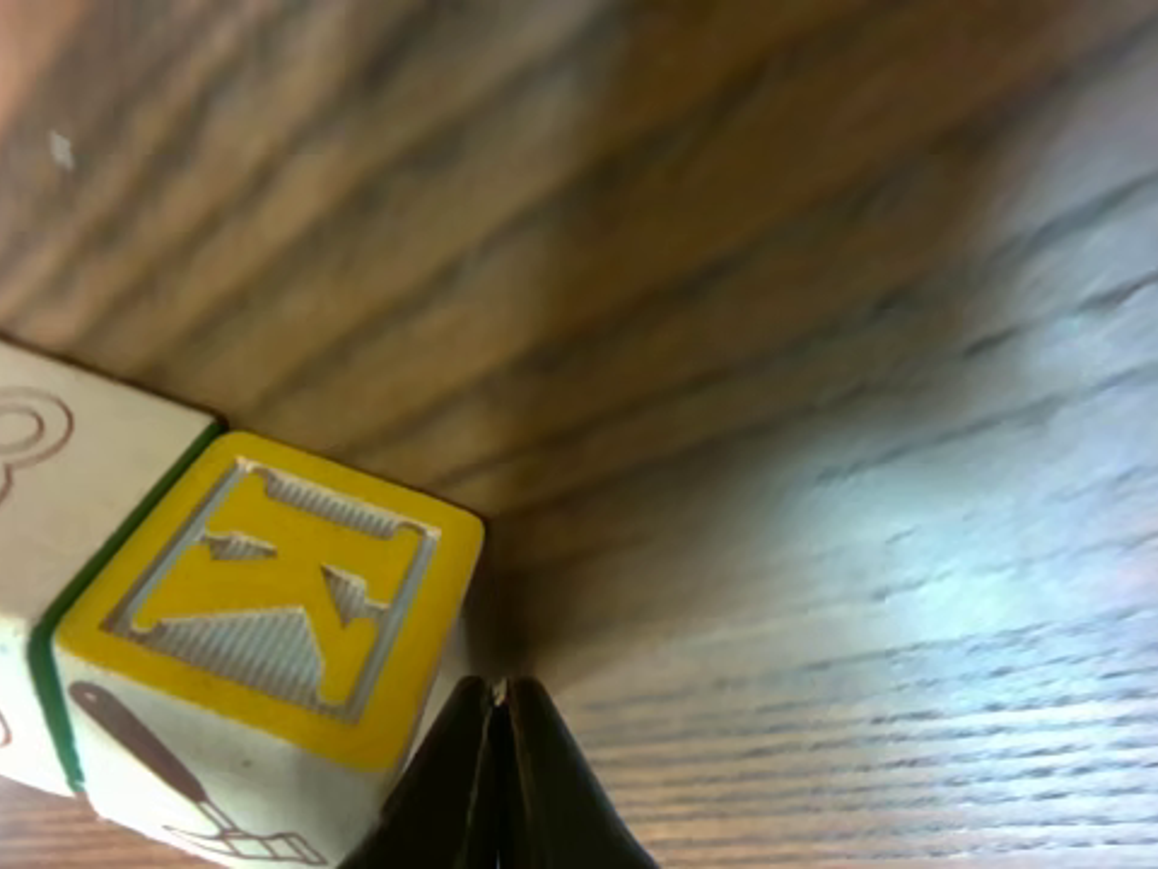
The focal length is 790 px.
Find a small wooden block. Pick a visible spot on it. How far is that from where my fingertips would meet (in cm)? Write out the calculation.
Where the fingertips would meet: pixel (490, 718), depth ~ 9.5 cm
Small wooden block: pixel (249, 638), depth ~ 6.7 cm
Ahead = object depth - fingertip depth = 6.7 - 9.5 = -2.8 cm
Right of the fingertips ~ -2.1 cm
Down from the fingertips ~ -1.7 cm
Total distance = sqrt(ahead**2 + right**2 + down**2) = sqrt((-2.8)**2 + (-2.1)**2 + (-1.7)**2) = 3.9 cm
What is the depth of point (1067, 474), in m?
0.064
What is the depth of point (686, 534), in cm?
7.8
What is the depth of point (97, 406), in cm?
8.0
